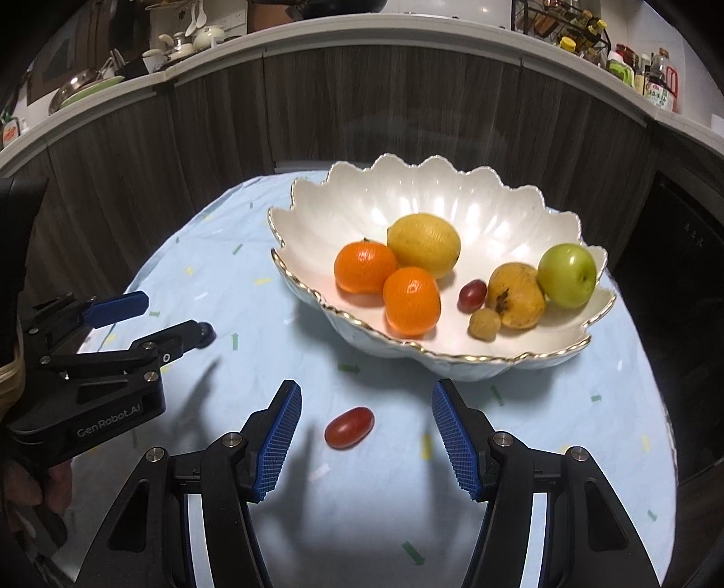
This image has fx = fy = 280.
Which of the spot at (469, 509) and the spot at (465, 96) is at the greater distance from the camera?
Answer:
the spot at (465, 96)
What's the distance from my viewpoint to the spot at (505, 439)?
Answer:
around 2.9 in
camera-to-spot at (291, 250) minus camera-to-spot at (248, 465)?
Answer:
around 4.7 in
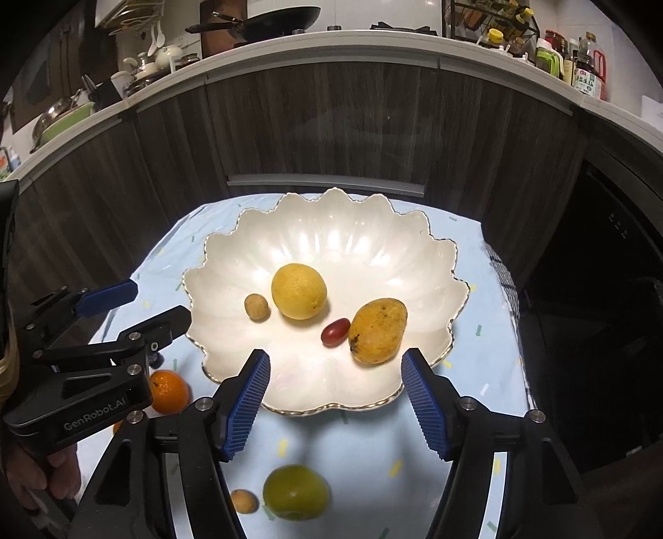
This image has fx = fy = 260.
Which of the spot at (279, 292) and the spot at (520, 144) is at the greater distance from the camera?
Answer:
the spot at (520, 144)
What's the distance from my viewpoint to the spot at (260, 341)?
Answer:
around 9.8 in
